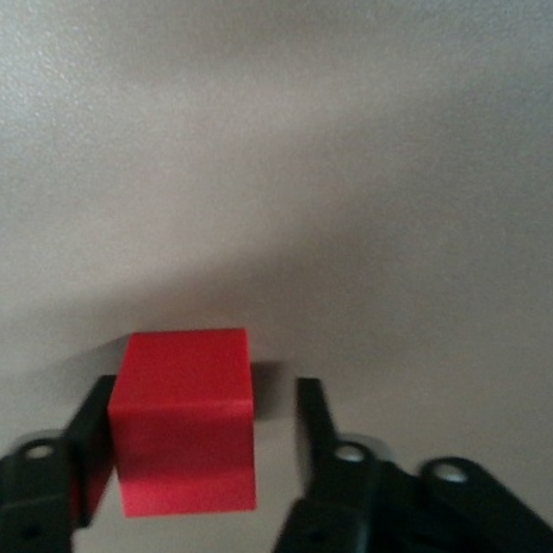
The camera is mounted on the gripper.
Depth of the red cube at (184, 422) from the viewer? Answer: 12.7 centimeters
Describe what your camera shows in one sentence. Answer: A red cube sits between the two black fingers of my gripper, above a plain greyish surface.
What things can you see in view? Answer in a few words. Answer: Red cube, black gripper fingers
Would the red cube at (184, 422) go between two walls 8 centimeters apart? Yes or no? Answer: yes
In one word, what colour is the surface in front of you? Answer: Grey
